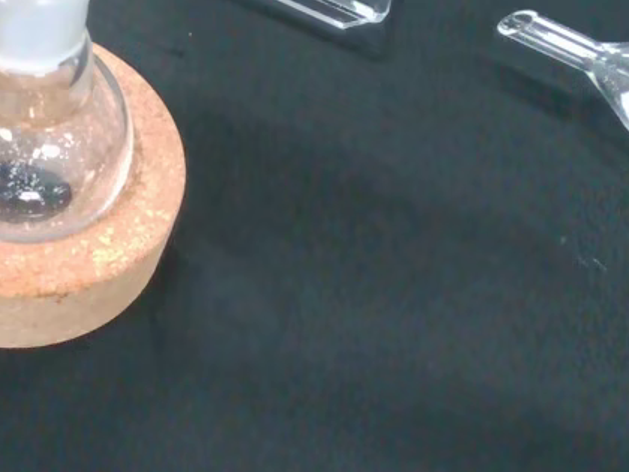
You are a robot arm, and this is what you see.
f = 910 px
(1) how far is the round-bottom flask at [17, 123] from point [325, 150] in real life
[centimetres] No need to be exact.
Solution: ~11 cm
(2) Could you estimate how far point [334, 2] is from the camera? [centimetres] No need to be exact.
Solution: ~32 cm
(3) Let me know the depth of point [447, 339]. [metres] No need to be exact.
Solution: ~0.27 m
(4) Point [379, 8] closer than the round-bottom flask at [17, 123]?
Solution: no
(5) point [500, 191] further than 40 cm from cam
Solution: no
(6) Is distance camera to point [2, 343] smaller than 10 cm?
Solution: no
